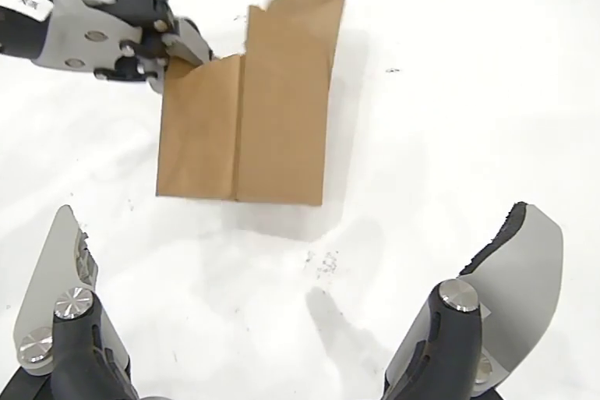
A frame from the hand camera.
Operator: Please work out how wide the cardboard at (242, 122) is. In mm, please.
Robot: The cardboard at (242, 122): about 114 millimeters.
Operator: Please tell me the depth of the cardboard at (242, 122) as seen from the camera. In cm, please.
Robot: I'd say 22 centimeters.
